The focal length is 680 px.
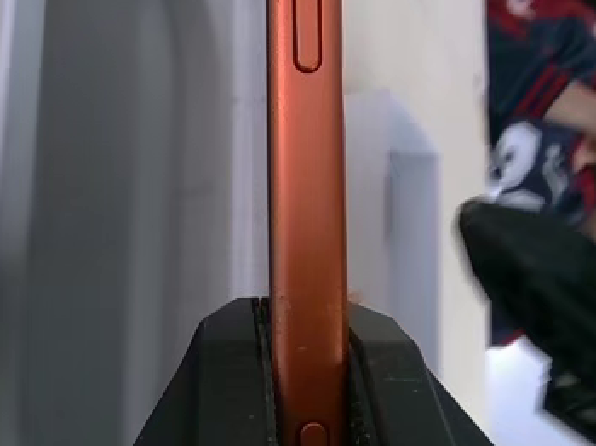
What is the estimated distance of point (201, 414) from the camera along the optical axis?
6.5 centimetres

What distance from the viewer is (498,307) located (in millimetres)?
177

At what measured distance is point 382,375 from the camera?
0.240 ft

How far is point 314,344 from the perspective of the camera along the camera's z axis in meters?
0.075

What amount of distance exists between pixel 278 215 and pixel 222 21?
109 mm

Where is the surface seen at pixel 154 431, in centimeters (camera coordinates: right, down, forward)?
(-1.4, 2.1, 6.6)

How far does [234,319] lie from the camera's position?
0.084 metres

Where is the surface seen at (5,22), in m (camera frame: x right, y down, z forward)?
(-0.044, -0.031, 0.099)

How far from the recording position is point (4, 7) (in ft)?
0.327

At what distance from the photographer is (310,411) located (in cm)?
7.4

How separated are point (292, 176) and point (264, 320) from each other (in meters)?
0.020

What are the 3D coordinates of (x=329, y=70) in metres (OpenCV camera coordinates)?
(0.003, -0.018, 0.080)

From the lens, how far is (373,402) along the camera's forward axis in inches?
2.72

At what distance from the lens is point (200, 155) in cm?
16.8

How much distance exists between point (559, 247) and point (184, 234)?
94 millimetres

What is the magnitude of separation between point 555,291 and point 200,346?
12.0 centimetres
